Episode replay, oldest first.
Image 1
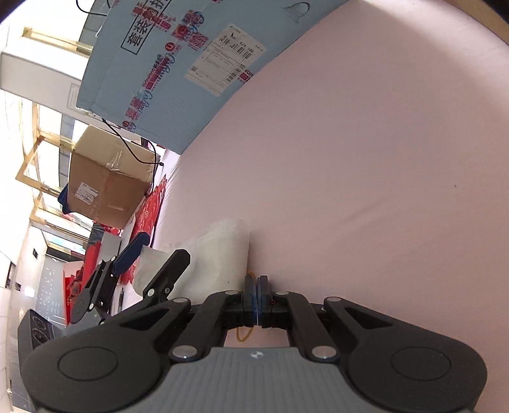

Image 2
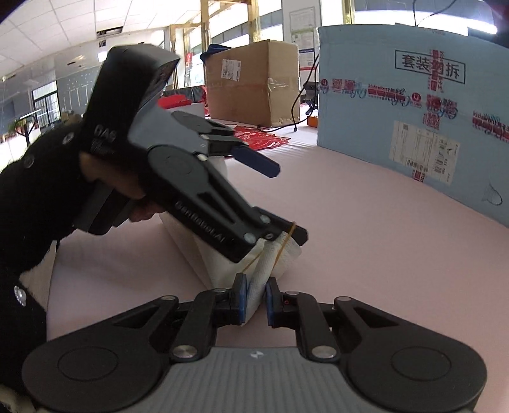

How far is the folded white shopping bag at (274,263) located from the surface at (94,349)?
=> The estimated distance from the surface at (94,349) to the folded white shopping bag at (274,263) is 105 millimetres.
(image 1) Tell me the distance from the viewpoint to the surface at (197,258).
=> The surface at (197,258) lies at roughly 187 millimetres from the camera.
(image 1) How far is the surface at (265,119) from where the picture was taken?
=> The distance from the camera to the surface at (265,119) comes out to 255 millimetres.
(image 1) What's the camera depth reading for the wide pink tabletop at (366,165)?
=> The z-distance from the camera to the wide pink tabletop at (366,165) is 135 millimetres.
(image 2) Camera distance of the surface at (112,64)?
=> From the lens, the surface at (112,64) is about 85 millimetres away.
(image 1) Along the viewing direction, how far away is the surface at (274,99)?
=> The range from the camera to the surface at (274,99) is 254 millimetres.
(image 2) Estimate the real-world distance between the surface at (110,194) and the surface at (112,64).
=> The surface at (110,194) and the surface at (112,64) sit about 88 millimetres from each other.
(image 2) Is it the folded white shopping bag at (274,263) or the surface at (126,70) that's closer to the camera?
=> Of the two, the folded white shopping bag at (274,263) and the surface at (126,70), the one nearest the camera is the surface at (126,70).
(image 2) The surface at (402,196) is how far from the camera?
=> The surface at (402,196) has a depth from the camera of 298 millimetres.
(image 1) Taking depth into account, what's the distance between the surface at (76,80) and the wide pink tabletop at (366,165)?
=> From the surface at (76,80) to the wide pink tabletop at (366,165) it is 2280 millimetres.
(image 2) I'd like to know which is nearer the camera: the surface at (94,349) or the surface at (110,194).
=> Comparing the surface at (94,349) with the surface at (110,194), the nearer to the camera is the surface at (94,349).
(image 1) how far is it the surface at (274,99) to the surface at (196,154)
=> A string stretched from the surface at (274,99) to the surface at (196,154) would measure 203 millimetres.
